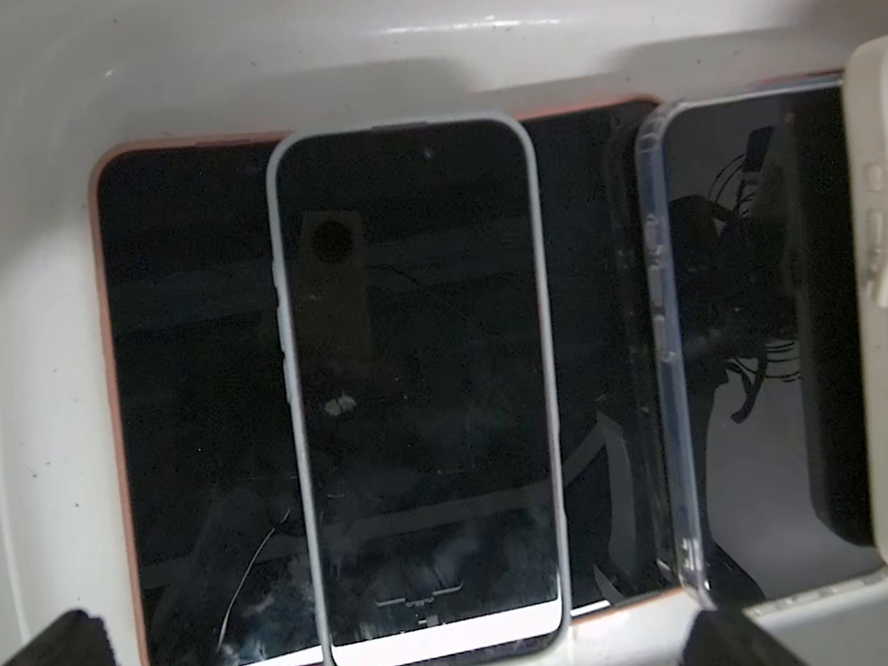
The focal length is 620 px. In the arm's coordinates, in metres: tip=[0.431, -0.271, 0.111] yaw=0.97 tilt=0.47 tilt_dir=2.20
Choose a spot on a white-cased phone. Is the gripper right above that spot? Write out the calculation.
White-cased phone: at (418, 394)
Where the gripper would land: (349, 472)
Offset right in the picture ≈ 0.019 m
Offset up in the picture ≈ 0.019 m
Picture right, in the arm's axes = (cos(yaw), sin(yaw)) = (cos(0.97), sin(0.97)) = (0.565, 0.825)
Picture up, in the arm's axes = (-sin(yaw), cos(yaw)) = (-0.825, 0.565)
Move = offset right * picture right + offset up * picture up = 0.019 * (0.565, 0.825) + 0.019 * (-0.825, 0.565) = (-0.005, 0.026) m
Target = tip + move = (0.431, -0.271) + (-0.005, 0.026) = (0.426, -0.245) m
Distance to move = sqrt((-0.005)^2 + 0.026^2) = 0.026 m
Lined up (within 0.02 m)? 0.026 >= 0.02, so no
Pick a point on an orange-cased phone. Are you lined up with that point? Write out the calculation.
Orange-cased phone: at (186, 394)
Where the gripper would land: (349, 472)
Offset right in the picture ≈ -0.043 m
Offset up in the picture ≈ 0.020 m
Picture right, in the arm's axes = (cos(yaw), sin(yaw)) = (cos(0.97), sin(0.97)) = (0.565, 0.825)
Picture up, in the arm's axes = (-sin(yaw), cos(yaw)) = (-0.825, 0.565)
Move = offset right * picture right + offset up * picture up = -0.043 * (0.565, 0.825) + 0.020 * (-0.825, 0.565) = (-0.041, -0.024) m
Target = tip + move = (0.431, -0.271) + (-0.041, -0.024) = (0.390, -0.295) m
Distance to move = sqrt((-0.041)^2 + (-0.024)^2) = 0.048 m
Lined up (within 0.02 m)? 0.048 >= 0.02, so no
